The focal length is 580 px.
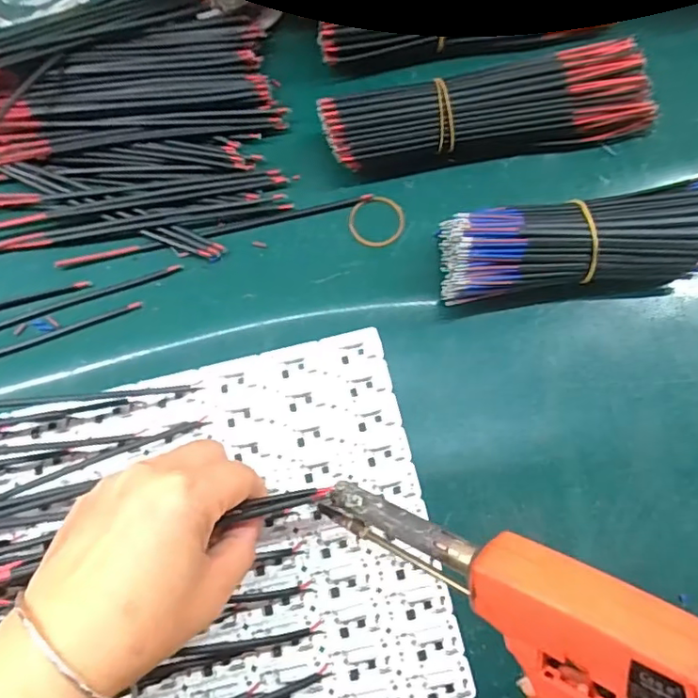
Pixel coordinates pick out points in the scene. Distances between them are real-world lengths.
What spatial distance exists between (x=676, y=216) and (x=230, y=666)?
32.9cm

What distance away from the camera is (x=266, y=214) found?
35.5 cm

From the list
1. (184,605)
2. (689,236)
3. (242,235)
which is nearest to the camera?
(184,605)

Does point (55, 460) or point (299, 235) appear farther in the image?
point (299, 235)

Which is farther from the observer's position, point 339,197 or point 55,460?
point 339,197

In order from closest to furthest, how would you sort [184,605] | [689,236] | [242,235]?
1. [184,605]
2. [689,236]
3. [242,235]

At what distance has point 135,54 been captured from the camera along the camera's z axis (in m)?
0.365

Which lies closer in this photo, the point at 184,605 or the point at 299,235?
the point at 184,605

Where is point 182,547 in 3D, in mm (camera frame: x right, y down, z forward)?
(-64, 77, 222)

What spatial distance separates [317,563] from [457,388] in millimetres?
122

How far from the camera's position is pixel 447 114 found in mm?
334

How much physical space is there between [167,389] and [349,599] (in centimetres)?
15.1

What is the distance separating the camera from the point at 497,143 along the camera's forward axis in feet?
1.164

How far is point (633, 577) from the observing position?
30.1cm

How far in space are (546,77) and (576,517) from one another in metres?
0.250

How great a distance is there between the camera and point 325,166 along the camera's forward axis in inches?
14.21

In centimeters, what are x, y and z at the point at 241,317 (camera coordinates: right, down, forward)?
(-6.3, -1.8, 33.8)

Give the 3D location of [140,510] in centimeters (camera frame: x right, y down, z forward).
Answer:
(-8.1, 6.3, 22.4)

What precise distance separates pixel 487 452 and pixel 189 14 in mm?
339

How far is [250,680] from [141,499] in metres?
0.128

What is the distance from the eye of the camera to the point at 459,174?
0.364 m

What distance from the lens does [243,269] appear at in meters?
0.346

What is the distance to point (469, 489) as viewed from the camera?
0.314 meters
